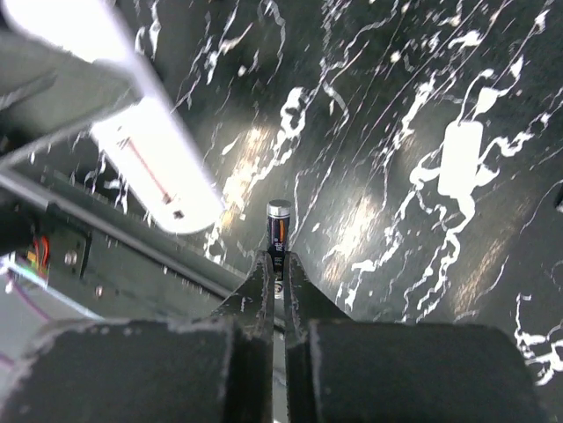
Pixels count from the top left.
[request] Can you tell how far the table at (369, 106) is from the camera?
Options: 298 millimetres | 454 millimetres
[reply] 298 millimetres
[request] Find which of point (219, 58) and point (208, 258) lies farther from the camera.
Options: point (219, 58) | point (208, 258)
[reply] point (208, 258)
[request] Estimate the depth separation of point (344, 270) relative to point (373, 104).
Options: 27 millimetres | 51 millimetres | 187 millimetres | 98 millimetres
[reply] 51 millimetres
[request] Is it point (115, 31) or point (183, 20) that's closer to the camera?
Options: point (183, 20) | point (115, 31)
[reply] point (115, 31)
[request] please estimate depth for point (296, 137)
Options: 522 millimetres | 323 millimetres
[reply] 323 millimetres
